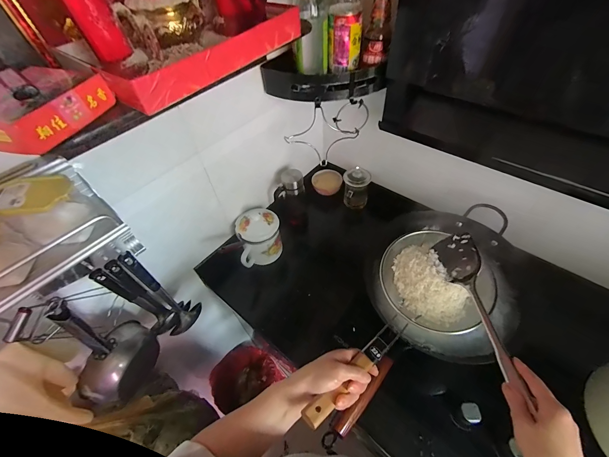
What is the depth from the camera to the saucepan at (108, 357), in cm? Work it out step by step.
Edges: (45, 316), (159, 350)
Actual size parallel to the image plane ≈ 21.9 cm
Size in the image = √((159 − 45)² + (350 − 316)²) = 119 px
Focal length ≈ 280 px
Depth = focal length × actual size ÷ size in the image = 280 × 21.9 ÷ 119 = 51.5 cm
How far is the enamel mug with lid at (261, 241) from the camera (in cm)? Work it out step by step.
Edges: (259, 207), (259, 265)
Actual size parallel to the image plane ≈ 17.5 cm
Size in the image = 265 − 207 = 58 px
Depth = focal length × actual size ÷ size in the image = 280 × 17.5 ÷ 58 = 84.5 cm
